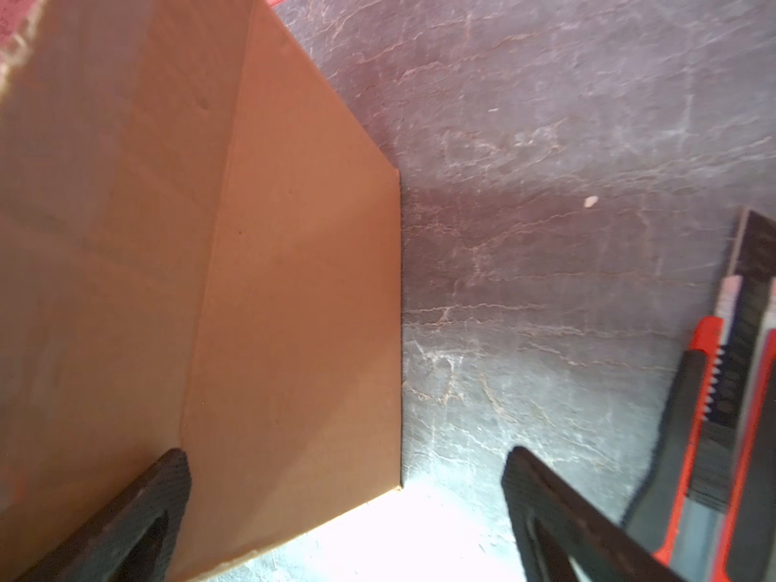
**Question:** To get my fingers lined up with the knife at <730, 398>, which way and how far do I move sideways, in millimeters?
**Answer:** 170 right

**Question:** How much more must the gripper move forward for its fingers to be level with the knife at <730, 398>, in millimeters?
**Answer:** 42

